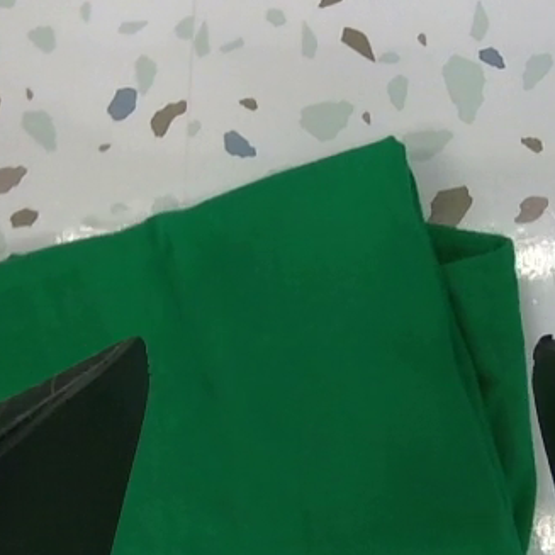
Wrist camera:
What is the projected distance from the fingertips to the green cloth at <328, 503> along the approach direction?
0.6 in
